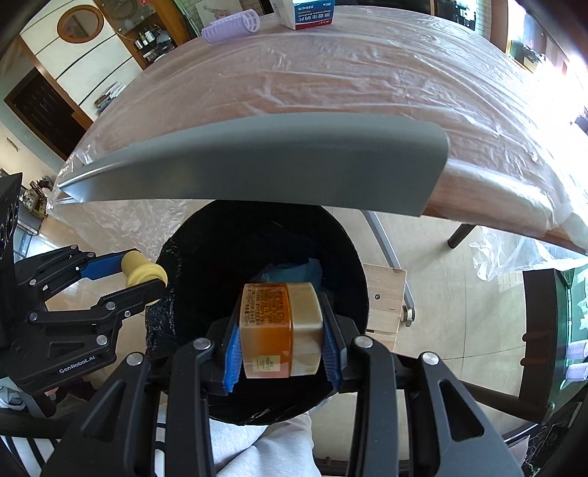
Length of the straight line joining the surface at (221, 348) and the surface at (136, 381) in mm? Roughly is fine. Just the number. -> 33
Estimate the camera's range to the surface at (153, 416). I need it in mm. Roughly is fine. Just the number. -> 49
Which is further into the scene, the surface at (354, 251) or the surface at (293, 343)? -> surface at (354, 251)
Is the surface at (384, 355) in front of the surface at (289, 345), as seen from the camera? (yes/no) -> yes
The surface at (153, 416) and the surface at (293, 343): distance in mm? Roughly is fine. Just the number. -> 65
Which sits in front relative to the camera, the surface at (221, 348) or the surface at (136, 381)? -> surface at (136, 381)
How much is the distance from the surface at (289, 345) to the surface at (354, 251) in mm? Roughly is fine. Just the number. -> 106
